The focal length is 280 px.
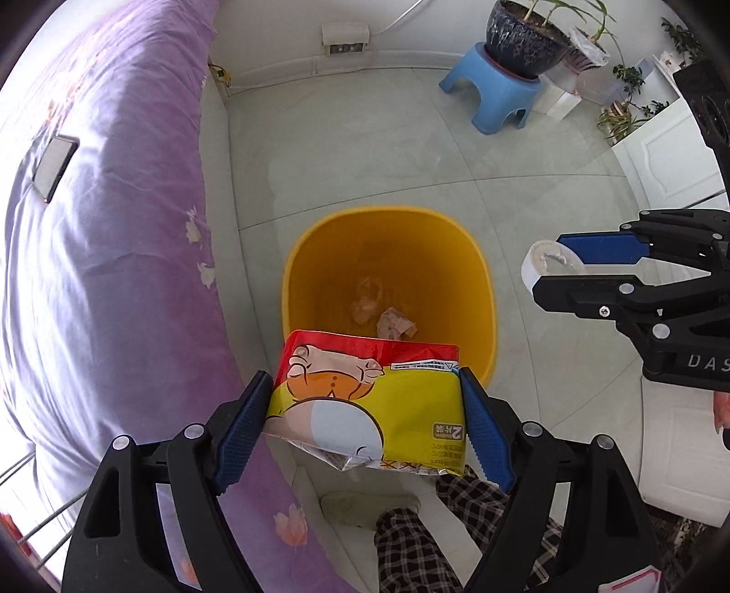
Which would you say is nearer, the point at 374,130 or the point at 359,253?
the point at 359,253

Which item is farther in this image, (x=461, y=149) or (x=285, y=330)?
(x=461, y=149)

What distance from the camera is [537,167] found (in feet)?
2.45

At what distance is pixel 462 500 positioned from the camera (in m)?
0.43

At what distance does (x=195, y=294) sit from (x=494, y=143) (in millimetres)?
921

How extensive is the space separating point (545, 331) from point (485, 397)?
757 mm

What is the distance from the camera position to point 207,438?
0.218 ft

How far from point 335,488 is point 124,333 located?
616 millimetres

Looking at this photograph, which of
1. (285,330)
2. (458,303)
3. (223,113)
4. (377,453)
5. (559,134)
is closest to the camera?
(377,453)

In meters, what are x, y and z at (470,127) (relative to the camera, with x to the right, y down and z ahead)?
(0.346, -0.561, 0.735)

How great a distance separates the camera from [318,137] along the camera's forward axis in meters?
0.68

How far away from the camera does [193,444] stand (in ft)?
0.20

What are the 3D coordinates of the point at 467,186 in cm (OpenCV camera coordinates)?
(29.0, -31.9, 70.1)

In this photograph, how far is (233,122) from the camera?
0.66m

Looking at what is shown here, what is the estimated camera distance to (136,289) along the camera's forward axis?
0.16 metres

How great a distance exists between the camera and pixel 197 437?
65 millimetres

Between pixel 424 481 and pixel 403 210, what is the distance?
0.64m

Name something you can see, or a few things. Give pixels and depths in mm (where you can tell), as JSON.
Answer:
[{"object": "yellow bin", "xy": [388, 292], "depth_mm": 475}, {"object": "blue stool", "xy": [494, 98], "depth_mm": 603}, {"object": "dark plant pot", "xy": [524, 39]}, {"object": "big purple bed", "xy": [114, 227]}]
